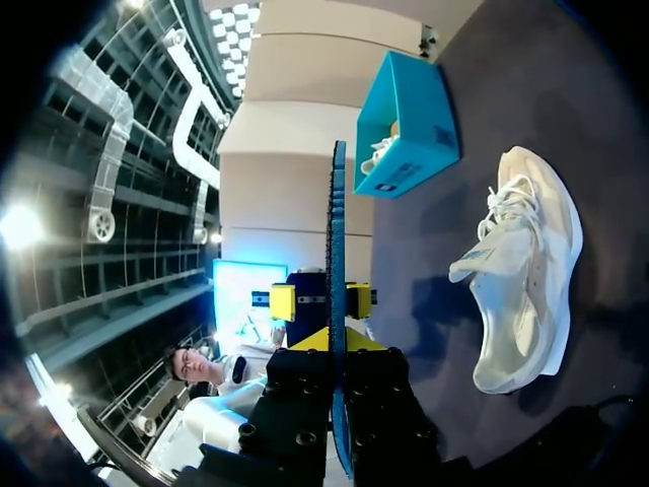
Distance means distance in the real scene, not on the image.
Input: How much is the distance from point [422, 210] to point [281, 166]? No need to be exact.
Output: Around 5 feet, point to point.
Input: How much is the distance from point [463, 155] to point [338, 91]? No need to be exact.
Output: Around 7 feet, point to point.
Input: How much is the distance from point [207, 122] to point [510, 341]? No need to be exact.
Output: Around 25 feet, point to point.
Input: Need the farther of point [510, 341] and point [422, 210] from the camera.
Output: Point [422, 210], it's more distant.
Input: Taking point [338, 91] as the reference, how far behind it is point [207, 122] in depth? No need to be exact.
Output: Close to 10 feet.
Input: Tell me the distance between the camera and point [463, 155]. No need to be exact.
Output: The camera is 1 foot from point [463, 155].
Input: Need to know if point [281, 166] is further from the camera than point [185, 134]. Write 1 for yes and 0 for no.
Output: 0
